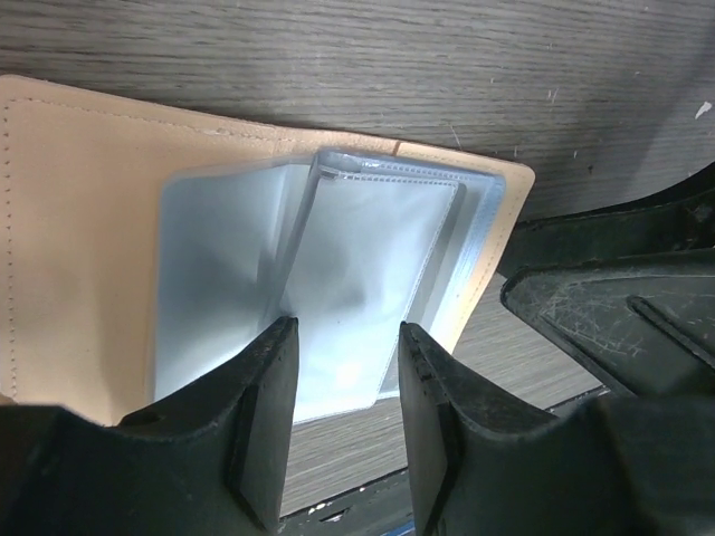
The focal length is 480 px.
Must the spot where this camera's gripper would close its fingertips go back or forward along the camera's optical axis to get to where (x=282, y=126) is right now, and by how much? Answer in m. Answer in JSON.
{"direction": "back", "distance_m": 0.023}

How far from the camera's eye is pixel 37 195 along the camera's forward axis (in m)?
0.106

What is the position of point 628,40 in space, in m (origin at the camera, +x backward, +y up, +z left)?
(-0.175, 0.083, -0.099)

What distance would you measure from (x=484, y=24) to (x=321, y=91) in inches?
2.16

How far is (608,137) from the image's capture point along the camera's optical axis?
0.650 ft

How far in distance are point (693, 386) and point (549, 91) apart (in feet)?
0.348

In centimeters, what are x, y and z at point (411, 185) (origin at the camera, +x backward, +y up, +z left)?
(-15.4, 2.6, -1.7)

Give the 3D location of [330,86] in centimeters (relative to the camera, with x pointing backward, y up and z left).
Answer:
(-12.8, 4.8, 0.7)

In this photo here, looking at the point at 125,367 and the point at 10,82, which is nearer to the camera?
the point at 10,82

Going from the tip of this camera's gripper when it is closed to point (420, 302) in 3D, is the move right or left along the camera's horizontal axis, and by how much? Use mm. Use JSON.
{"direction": "right", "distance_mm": 28}

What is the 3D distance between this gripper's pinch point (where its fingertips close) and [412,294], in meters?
0.039

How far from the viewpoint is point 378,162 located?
144 mm

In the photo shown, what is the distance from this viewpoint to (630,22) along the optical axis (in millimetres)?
171

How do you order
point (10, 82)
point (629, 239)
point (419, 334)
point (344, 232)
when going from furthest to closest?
point (629, 239), point (344, 232), point (419, 334), point (10, 82)

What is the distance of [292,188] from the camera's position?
136 mm

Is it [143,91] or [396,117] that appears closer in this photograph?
[143,91]

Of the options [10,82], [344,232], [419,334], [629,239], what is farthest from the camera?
[629,239]

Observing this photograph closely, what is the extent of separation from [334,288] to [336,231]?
2.0cm

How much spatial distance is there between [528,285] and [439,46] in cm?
7.3

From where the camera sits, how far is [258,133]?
12.4cm

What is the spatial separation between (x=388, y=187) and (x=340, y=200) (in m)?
0.017

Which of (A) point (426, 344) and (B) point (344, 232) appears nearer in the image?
(A) point (426, 344)

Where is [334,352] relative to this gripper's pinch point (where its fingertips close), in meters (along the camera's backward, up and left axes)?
(-0.022, -0.011, 0.005)

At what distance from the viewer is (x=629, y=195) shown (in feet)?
0.751

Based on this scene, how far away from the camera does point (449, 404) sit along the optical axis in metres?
0.080

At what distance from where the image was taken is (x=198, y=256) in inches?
5.18

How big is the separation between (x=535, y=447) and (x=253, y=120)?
10.5 centimetres
